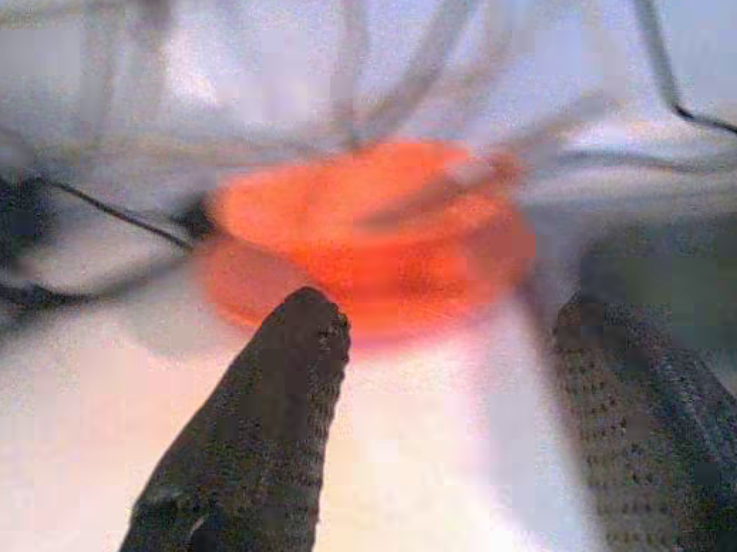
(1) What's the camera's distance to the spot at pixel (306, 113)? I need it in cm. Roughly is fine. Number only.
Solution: 52
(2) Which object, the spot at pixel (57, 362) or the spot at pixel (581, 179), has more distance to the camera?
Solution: spot at pixel (581, 179)
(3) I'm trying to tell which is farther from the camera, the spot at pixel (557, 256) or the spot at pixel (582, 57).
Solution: spot at pixel (582, 57)
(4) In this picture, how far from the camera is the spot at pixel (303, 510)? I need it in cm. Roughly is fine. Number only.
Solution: 8
